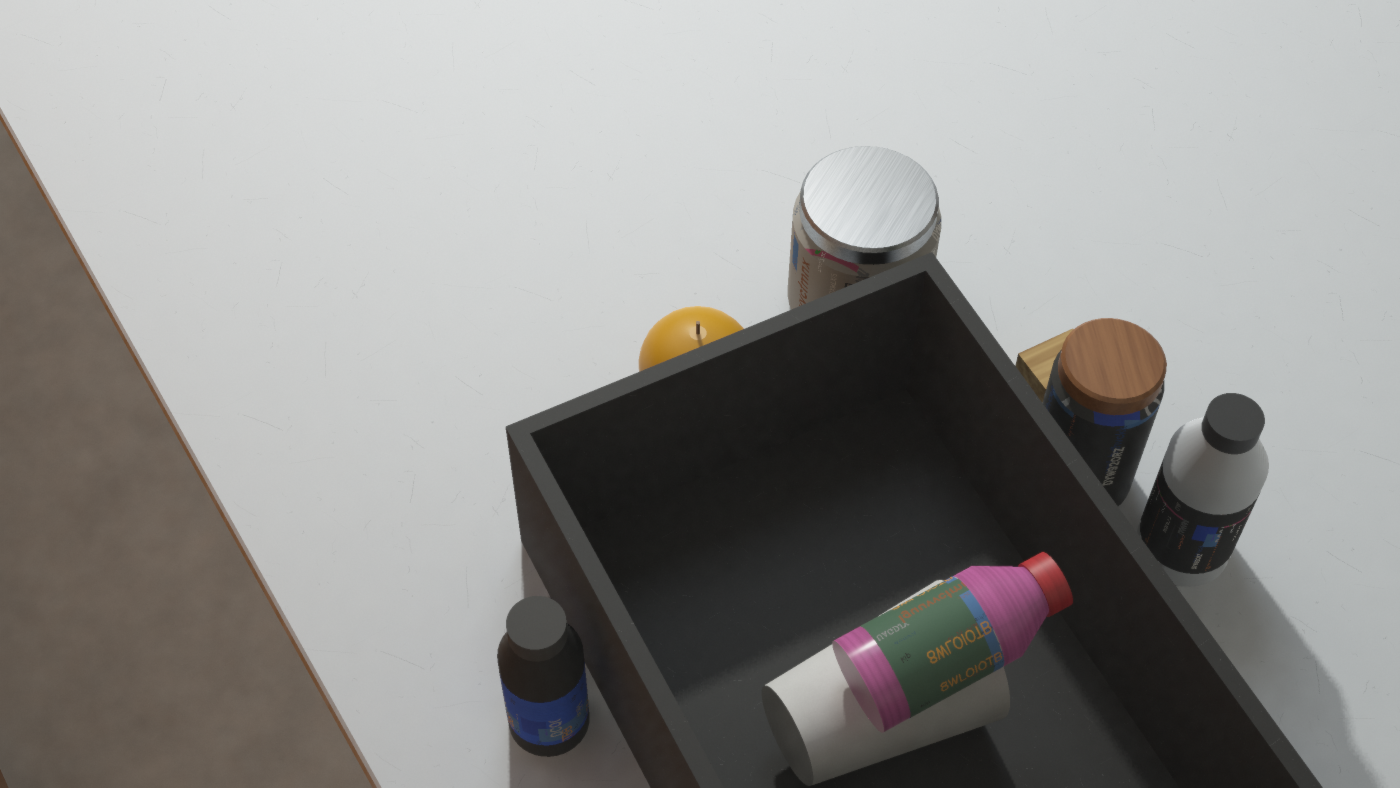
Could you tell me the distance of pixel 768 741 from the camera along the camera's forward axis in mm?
1057

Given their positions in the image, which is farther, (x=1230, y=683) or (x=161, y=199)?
(x=161, y=199)

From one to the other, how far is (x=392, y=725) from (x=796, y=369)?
0.297 meters

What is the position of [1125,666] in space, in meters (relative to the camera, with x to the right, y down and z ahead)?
(0.227, 0.145, 1.047)

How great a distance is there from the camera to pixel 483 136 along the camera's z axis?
51.32 inches

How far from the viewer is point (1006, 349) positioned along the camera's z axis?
3.963ft

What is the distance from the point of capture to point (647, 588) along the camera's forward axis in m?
1.109

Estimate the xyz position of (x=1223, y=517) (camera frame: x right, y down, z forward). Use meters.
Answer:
(0.280, 0.066, 1.052)

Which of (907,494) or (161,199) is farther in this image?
(161,199)

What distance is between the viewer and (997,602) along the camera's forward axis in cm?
95.8

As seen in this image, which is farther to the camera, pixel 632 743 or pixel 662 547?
pixel 662 547

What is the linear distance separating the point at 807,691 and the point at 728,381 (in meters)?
0.183

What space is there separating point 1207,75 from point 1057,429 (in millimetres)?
418

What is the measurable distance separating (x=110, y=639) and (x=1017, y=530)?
1.012m

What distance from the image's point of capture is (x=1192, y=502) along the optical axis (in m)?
1.048

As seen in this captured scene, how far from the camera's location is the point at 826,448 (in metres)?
1.163

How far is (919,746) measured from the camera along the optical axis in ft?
3.342
